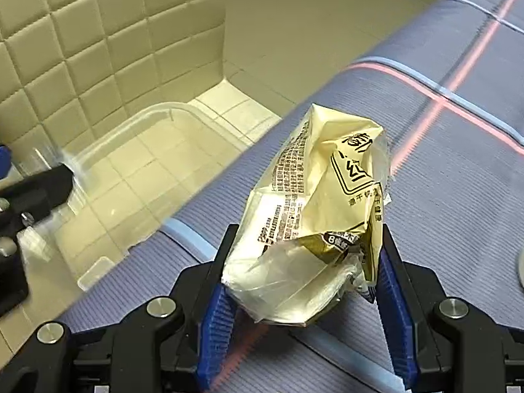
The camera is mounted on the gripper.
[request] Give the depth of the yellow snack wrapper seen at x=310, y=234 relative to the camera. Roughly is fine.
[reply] Its depth is about 10 cm.
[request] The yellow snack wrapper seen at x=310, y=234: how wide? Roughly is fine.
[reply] Looks like 4 cm.
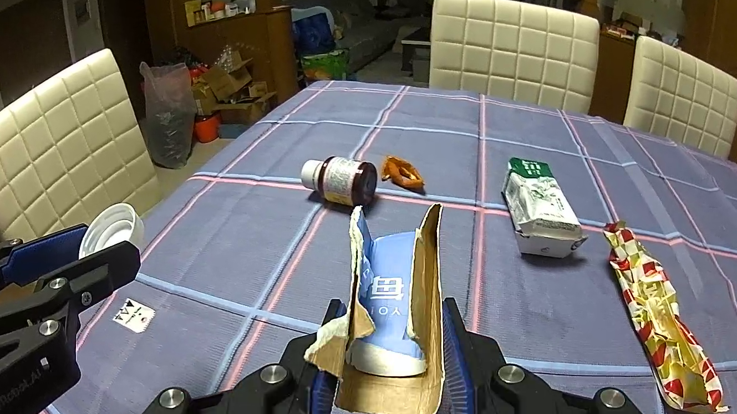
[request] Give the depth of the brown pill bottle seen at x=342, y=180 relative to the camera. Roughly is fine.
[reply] Its depth is about 31 cm.
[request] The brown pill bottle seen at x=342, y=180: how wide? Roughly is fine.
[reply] Looks like 4 cm.
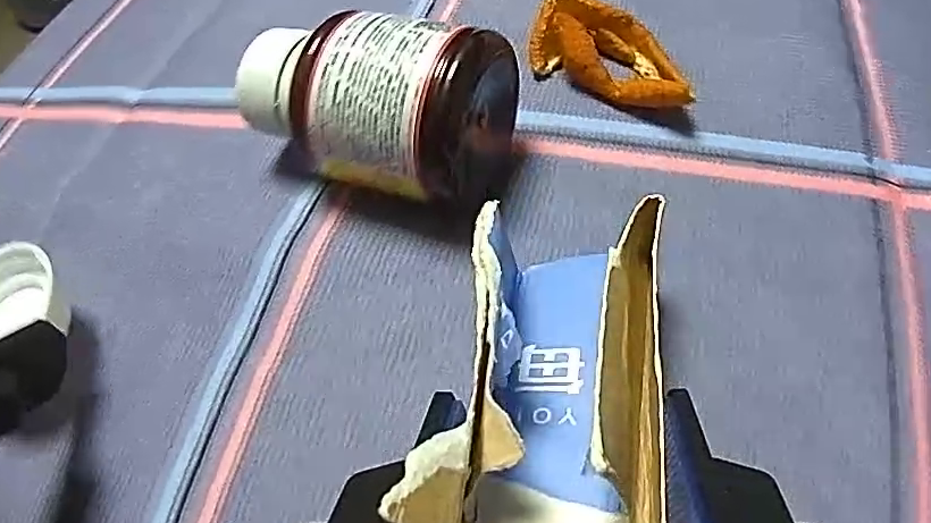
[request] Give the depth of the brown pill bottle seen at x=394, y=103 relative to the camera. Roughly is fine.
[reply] Its depth is about 15 cm.
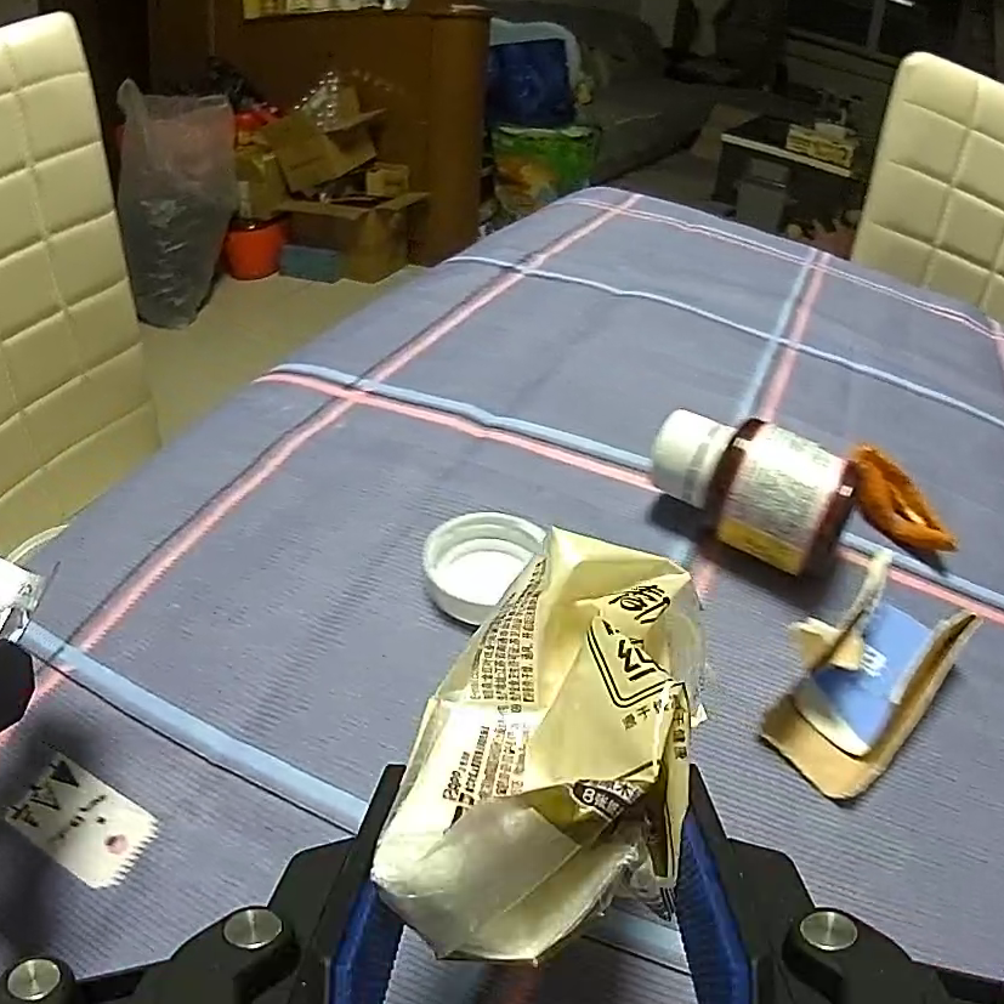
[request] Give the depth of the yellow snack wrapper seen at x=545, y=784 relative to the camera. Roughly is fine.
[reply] Its depth is about 9 cm.
